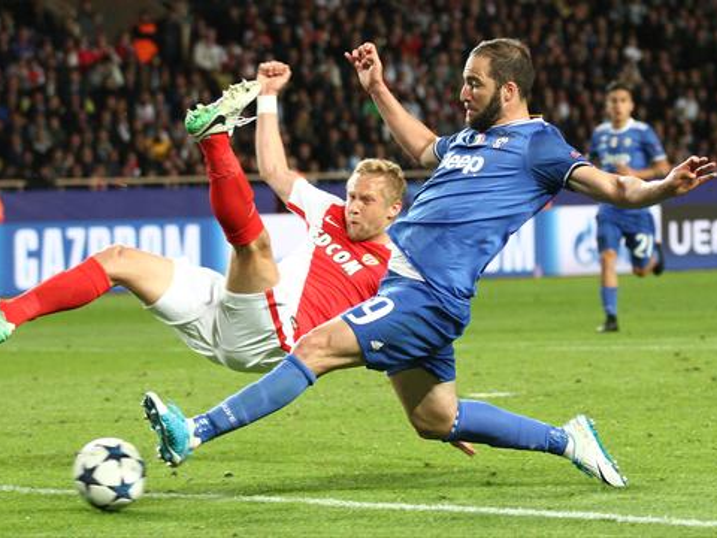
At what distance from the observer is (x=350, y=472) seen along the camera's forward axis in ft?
26.9

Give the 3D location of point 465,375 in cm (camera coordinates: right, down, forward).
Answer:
(77, 77, 1297)

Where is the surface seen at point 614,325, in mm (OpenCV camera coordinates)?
(2405, 526, 16834)

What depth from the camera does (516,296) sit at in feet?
73.8

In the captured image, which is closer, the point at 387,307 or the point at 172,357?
the point at 387,307

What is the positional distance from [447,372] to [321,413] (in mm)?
3358

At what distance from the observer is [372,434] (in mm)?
9719

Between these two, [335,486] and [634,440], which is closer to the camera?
[335,486]

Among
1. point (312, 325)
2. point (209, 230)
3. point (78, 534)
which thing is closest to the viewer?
point (78, 534)

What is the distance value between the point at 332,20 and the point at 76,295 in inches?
965

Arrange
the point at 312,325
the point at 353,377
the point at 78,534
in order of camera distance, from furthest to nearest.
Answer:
the point at 353,377
the point at 312,325
the point at 78,534

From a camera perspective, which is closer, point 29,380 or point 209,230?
point 29,380

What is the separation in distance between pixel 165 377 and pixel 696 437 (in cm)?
524

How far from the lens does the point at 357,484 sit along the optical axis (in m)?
7.79

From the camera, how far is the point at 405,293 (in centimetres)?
723

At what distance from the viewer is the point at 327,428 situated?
1005cm

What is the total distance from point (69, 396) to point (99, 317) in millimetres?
8470

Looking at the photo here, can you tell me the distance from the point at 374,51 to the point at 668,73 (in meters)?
26.9

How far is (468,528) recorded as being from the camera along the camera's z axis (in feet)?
21.4

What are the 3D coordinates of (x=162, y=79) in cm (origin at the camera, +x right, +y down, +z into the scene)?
(-314, -302, 2865)

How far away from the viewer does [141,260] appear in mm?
8037

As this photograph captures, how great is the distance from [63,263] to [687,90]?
15.6m

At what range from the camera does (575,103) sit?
33.1 meters
